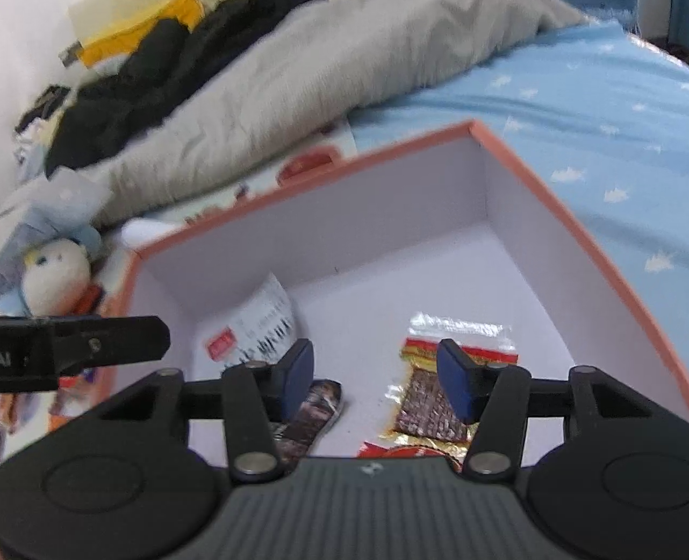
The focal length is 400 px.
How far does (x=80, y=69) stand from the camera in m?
1.566

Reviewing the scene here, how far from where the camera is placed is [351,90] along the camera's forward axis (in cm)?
52.0

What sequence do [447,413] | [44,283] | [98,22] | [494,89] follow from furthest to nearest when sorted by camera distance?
[98,22] > [494,89] > [44,283] > [447,413]

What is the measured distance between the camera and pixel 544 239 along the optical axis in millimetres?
250

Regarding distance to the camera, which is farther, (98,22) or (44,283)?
(98,22)

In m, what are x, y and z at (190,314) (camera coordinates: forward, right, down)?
(0.409, -0.167, 0.039)

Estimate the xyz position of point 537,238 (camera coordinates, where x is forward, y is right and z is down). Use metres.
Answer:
(0.262, 0.139, -0.029)

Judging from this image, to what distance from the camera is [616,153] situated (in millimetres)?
365

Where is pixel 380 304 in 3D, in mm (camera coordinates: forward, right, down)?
(360, 33, 22)

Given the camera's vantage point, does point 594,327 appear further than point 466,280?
No

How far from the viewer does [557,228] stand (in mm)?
220

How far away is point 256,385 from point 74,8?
2.214 m

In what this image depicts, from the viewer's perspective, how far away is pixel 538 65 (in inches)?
20.79

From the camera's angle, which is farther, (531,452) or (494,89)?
(494,89)

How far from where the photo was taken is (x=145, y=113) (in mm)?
641

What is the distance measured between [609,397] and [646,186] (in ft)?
1.241

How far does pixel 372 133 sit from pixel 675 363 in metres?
0.488

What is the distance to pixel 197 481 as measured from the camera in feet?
0.174

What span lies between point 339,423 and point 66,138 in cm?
81.2

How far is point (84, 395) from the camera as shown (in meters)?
0.410

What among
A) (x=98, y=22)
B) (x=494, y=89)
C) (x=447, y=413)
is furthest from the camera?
(x=98, y=22)

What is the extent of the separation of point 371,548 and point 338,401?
0.866 ft

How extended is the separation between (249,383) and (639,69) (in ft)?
2.409
